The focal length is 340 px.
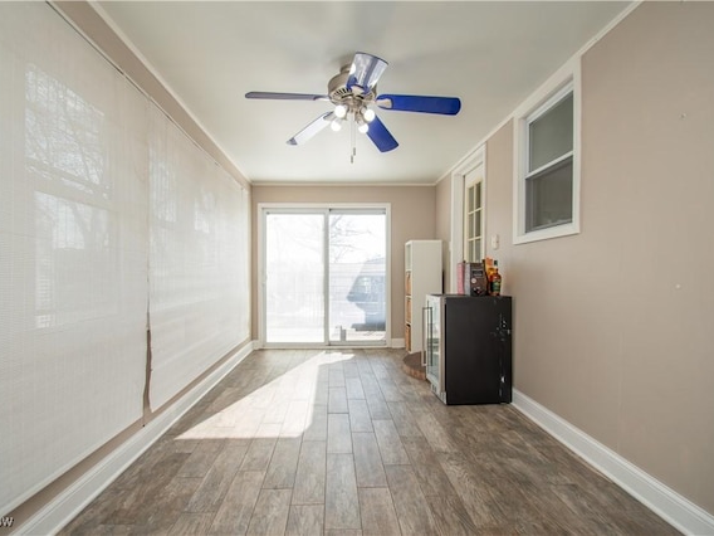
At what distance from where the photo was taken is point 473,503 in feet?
5.23

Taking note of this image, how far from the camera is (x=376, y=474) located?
1803mm

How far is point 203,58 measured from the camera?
2.05m

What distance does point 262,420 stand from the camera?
8.04 ft

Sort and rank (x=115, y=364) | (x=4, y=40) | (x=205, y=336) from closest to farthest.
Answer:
(x=4, y=40) < (x=115, y=364) < (x=205, y=336)

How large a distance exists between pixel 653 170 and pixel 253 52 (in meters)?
2.16

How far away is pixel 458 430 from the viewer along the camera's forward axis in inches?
91.6

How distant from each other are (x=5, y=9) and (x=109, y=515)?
6.68 feet

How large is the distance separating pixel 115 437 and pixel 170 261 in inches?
43.7

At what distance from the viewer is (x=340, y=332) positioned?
4.99 metres

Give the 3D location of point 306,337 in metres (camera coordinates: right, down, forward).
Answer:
(-0.75, 1.02, 4.96)

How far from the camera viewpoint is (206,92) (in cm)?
244

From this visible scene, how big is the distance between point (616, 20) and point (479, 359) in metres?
2.24

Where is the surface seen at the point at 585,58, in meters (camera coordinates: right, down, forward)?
(1.32, -1.21, 2.04)

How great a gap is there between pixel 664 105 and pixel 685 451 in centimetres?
148

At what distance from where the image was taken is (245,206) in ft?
14.7

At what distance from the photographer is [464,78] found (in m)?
2.34

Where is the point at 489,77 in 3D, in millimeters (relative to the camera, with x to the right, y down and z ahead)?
(888, -1282, 2340)

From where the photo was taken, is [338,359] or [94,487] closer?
[94,487]

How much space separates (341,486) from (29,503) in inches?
50.0

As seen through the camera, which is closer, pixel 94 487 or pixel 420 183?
pixel 94 487

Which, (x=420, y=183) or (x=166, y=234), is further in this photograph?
(x=420, y=183)

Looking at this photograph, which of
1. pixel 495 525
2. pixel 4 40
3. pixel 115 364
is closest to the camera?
pixel 4 40
